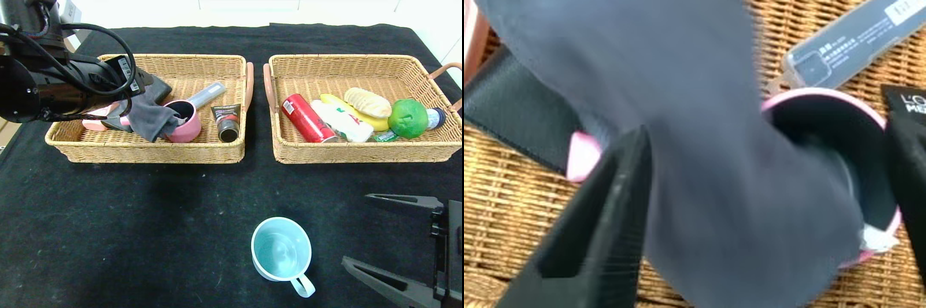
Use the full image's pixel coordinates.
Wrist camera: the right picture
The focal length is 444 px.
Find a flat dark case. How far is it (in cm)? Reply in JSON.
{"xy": [507, 111], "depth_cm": 20.5}
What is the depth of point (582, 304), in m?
0.070
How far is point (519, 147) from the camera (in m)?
0.205
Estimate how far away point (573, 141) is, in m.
0.203
